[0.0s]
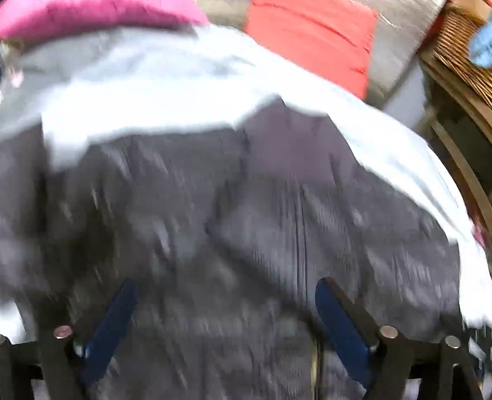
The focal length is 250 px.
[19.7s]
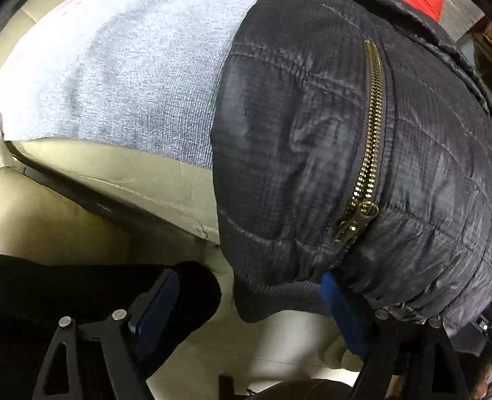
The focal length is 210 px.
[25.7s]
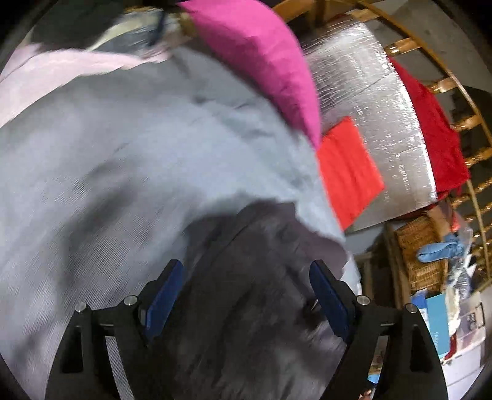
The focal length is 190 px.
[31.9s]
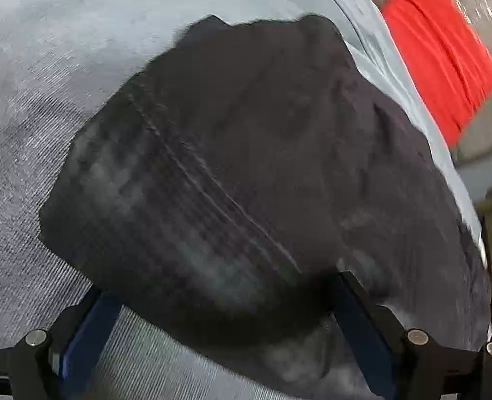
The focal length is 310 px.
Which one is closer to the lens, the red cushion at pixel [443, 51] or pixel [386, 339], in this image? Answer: Pixel [386, 339].
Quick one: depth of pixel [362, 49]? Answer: 39 cm.
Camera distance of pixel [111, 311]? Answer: 9 cm.
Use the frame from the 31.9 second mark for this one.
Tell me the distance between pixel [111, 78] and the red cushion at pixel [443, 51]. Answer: 77 cm.
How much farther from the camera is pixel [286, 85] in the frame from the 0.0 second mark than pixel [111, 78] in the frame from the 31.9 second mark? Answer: 33 cm.
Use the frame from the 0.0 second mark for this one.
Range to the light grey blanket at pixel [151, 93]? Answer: 35 cm.
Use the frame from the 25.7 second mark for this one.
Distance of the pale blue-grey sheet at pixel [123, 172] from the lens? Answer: 15 cm.
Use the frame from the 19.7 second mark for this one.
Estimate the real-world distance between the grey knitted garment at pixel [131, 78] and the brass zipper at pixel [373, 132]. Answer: 13 cm.
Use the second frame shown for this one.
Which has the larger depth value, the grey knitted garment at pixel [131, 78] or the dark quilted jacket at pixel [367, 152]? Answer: The grey knitted garment.
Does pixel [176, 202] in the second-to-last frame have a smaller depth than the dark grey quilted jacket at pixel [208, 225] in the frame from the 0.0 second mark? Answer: Yes.
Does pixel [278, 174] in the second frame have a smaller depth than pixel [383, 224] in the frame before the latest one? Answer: Yes.
